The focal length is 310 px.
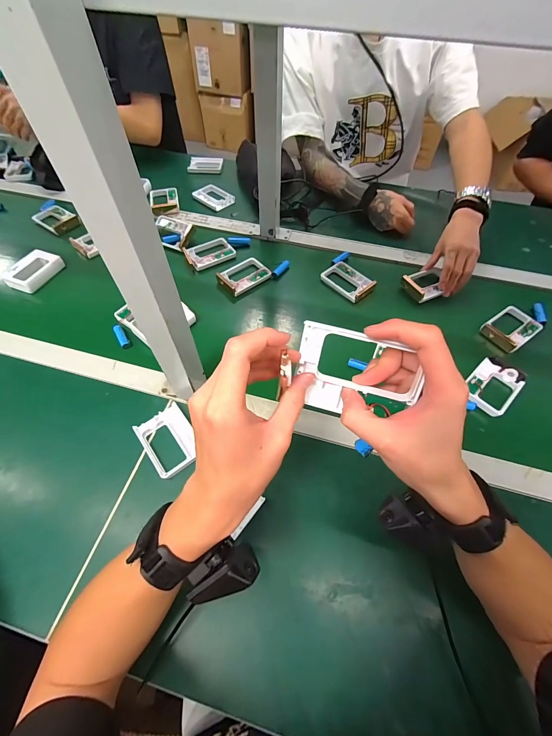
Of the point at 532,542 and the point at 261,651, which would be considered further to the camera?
the point at 261,651

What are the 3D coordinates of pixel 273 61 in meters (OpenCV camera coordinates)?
(-0.004, -0.472, 0.472)

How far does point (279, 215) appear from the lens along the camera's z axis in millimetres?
689

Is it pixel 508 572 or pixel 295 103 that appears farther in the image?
pixel 295 103

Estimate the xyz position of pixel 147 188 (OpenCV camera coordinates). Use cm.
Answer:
(-34.1, -47.8, 81.5)

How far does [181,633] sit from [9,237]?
0.966 m

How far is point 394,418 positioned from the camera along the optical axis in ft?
0.697

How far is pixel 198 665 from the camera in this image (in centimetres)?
32.4

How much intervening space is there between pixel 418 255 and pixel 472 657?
666 millimetres

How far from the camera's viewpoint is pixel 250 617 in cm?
35.1

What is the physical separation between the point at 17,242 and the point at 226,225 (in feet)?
1.805

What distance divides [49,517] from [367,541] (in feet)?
1.372

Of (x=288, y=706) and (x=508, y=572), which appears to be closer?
(x=508, y=572)

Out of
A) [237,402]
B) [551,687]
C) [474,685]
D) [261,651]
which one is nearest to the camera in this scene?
[237,402]

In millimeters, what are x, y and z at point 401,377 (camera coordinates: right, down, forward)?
(100, 7, 245)

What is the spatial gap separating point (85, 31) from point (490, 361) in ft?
2.010

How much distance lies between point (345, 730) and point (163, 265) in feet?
1.565

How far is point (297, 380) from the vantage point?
229mm

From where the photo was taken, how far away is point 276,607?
355mm

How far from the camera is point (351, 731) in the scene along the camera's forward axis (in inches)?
11.54

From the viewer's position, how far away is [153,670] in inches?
12.44

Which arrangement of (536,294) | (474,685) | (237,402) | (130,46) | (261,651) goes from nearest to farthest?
(237,402) → (474,685) → (261,651) → (536,294) → (130,46)

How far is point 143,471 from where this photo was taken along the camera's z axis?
1.373 ft
